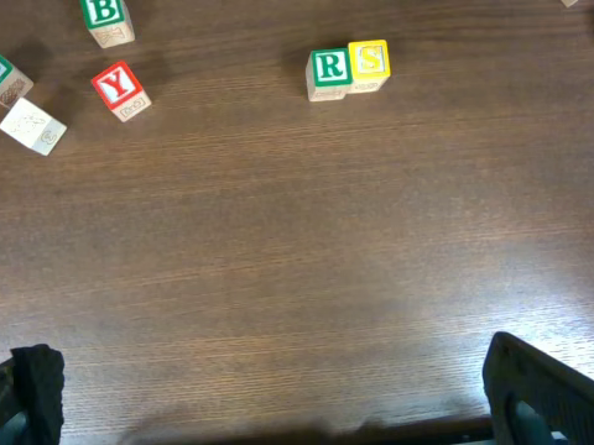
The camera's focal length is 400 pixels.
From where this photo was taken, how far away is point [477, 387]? roughly 0.094 m
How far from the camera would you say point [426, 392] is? roughly 0.339 m
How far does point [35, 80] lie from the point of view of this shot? roughly 0.320 m
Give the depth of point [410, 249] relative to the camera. roughly 0.345 m
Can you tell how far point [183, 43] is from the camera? roughly 0.336 m
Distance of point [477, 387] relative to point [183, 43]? roughly 0.338 m
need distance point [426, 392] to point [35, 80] roughly 0.418 m
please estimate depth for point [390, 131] roughly 0.351 m
